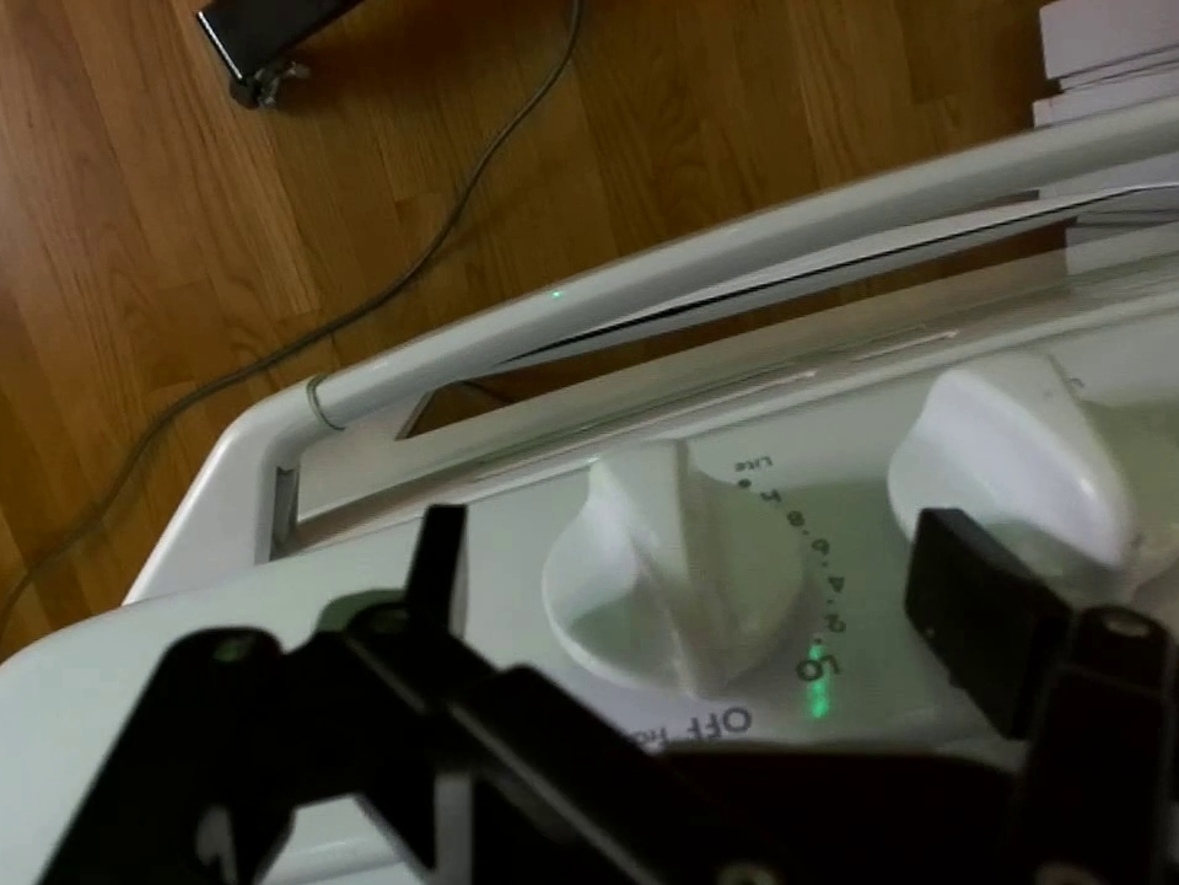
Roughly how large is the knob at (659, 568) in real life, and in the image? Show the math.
Real size ≈ 4.6 cm
Endpoints: (569, 526), (781, 625)
Size in the image = sqrt((781 - 569)^2 + (625 - 526)^2) = 234 px
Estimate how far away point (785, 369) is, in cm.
29.4
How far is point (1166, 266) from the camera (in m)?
0.281
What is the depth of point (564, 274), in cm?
103.0
